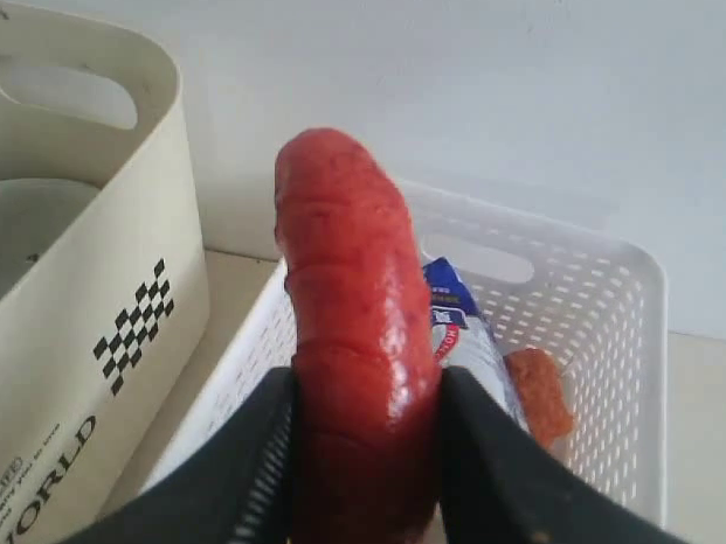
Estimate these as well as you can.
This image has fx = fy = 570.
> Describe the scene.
A gripper with dark, blurry fingers holds a shiny red, sausage-like object close to the camera. Behind it is a white perforated basket containing a blue and white package and an orange-brown item. A cream container with a black checkered pattern stands on the left, and the wall behind is pale.
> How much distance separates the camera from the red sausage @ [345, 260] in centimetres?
10.0 cm
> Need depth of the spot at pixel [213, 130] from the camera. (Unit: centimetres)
27.9 cm
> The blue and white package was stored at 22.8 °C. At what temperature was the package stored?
The package was stored at 22.8 °C.
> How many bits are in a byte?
Eight bits.
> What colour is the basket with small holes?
White.
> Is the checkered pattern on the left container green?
No, the checkered pattern is black.
